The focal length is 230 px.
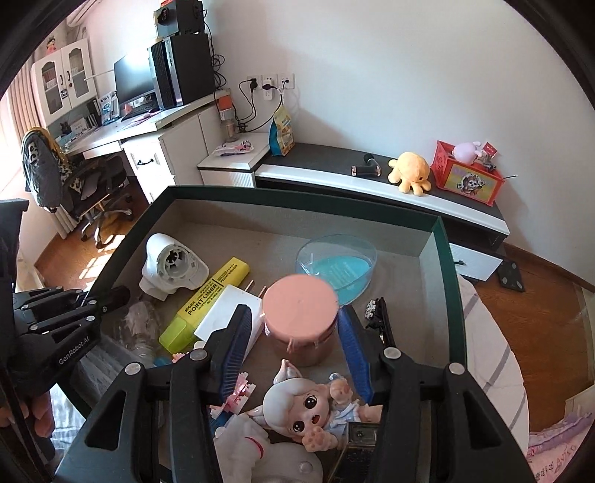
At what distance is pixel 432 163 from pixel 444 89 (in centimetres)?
40.7

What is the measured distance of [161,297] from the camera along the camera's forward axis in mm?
179

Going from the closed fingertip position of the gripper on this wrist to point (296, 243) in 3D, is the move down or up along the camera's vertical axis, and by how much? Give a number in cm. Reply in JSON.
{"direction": "up", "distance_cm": 4.7}

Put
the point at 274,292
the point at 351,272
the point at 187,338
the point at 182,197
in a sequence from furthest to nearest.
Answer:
the point at 182,197, the point at 351,272, the point at 187,338, the point at 274,292

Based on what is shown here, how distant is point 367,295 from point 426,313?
5.6cm

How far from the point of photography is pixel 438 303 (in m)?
0.15

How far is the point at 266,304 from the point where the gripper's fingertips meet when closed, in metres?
0.02

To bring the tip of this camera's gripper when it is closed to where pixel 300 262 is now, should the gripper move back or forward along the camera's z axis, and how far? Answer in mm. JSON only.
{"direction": "forward", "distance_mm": 76}

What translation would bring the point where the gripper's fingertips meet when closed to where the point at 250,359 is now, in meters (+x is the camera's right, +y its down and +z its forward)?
(-0.033, 0.041, 0.027)

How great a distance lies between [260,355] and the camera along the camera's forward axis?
159mm

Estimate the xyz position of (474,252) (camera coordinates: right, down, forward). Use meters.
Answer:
(0.812, -0.012, 0.792)

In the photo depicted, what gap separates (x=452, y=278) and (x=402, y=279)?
61 millimetres

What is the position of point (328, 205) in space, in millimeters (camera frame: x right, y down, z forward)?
(31, -43, 197)

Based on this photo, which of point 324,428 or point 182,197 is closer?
point 324,428

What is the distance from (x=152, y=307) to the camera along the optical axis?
16.9 centimetres

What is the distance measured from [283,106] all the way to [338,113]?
0.894ft

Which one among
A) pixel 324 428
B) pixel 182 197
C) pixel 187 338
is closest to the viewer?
pixel 324 428

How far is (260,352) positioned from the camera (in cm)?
16.0

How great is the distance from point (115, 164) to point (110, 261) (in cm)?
165.7

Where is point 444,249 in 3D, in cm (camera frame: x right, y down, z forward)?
(12.2, -0.4, 15.5)

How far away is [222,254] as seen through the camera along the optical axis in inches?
8.77

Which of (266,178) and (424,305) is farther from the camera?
(266,178)

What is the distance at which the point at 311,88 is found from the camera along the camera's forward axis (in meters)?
0.89

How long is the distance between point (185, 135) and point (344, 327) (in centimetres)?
104.0

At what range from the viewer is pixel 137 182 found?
5.890 ft

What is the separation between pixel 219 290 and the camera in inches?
7.05

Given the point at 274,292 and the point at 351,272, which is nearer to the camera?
the point at 274,292
